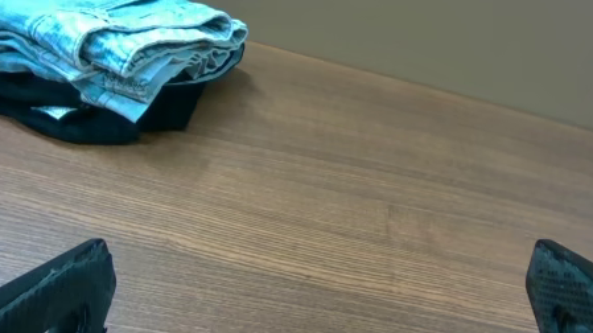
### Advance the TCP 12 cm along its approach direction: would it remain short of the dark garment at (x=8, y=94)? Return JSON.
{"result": true}

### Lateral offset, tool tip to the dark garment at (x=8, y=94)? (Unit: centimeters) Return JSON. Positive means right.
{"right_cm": -25.5}

